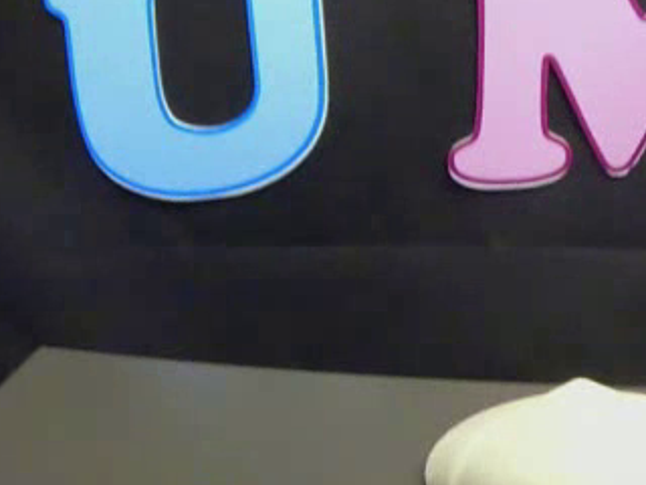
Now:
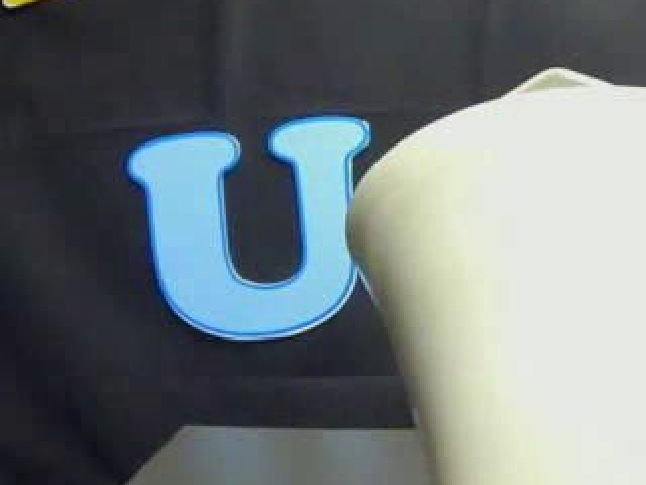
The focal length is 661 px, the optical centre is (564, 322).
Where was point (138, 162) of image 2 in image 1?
out of view
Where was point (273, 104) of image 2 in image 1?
out of view
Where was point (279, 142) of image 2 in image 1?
out of view
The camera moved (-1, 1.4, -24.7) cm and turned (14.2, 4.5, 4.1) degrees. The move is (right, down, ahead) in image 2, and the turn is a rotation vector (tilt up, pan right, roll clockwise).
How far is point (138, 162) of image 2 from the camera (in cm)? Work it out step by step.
In image 1: out of view, so can't triangulate
Estimated depth: about 71.6 cm
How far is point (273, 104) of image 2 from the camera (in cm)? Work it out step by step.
In image 1: out of view, so can't triangulate
Estimated depth: about 74.6 cm
